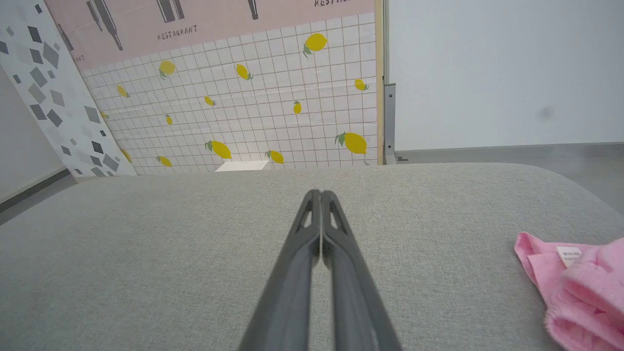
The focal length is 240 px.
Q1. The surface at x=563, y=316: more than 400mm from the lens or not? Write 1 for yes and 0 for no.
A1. 0

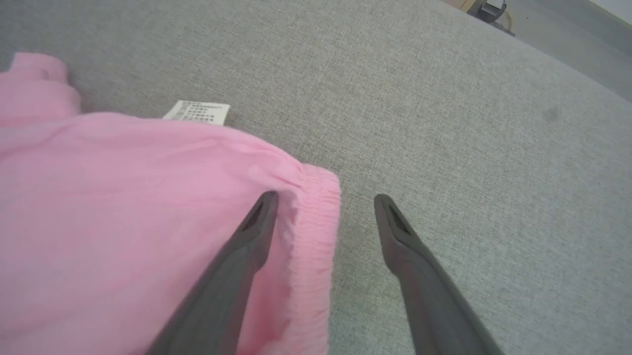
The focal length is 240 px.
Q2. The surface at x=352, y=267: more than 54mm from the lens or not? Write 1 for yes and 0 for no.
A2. 1

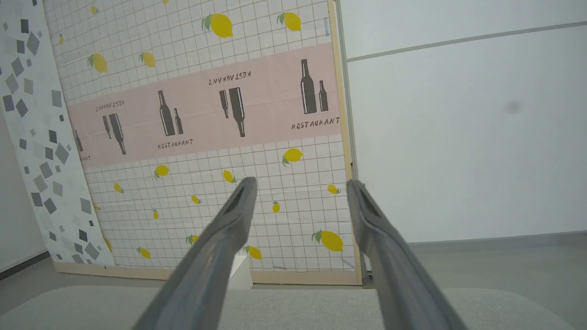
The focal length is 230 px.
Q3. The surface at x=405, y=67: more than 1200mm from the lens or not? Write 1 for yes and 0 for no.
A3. 0

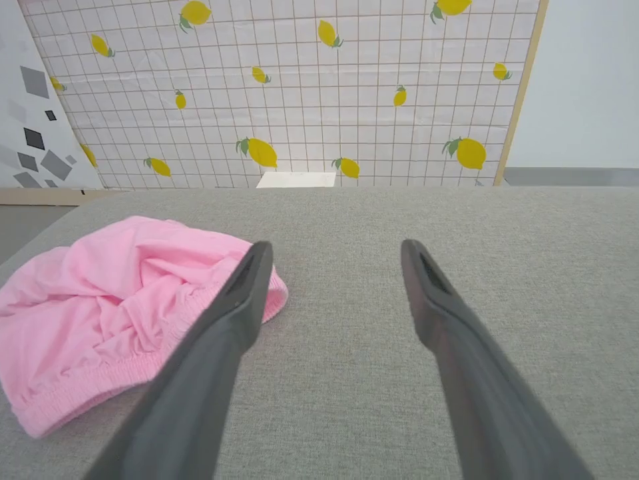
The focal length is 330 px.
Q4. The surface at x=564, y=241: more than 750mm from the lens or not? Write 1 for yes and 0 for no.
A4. 0

